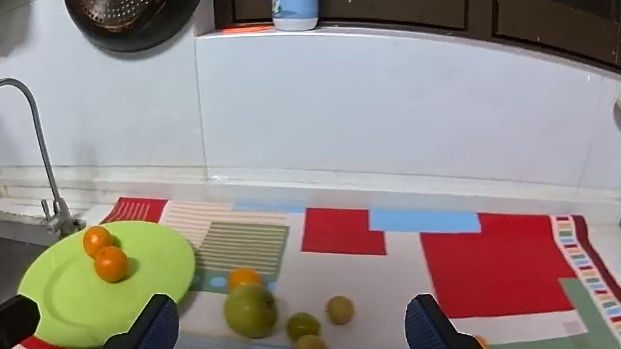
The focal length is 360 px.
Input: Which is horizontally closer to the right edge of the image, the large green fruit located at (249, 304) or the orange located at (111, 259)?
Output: the large green fruit
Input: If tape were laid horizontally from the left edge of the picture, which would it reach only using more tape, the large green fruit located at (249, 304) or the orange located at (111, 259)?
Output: the large green fruit
